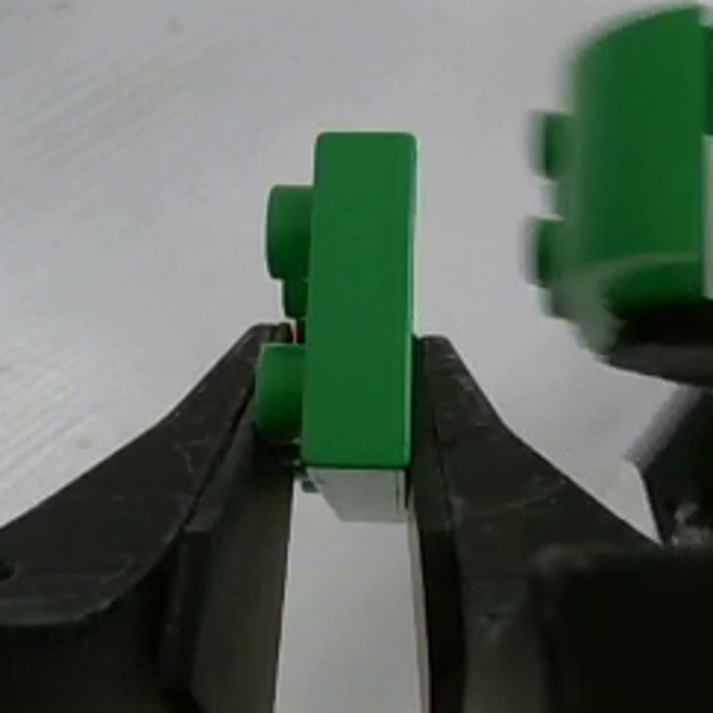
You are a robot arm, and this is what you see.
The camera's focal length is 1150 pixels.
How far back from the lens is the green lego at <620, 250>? I'd say 13.3 centimetres.
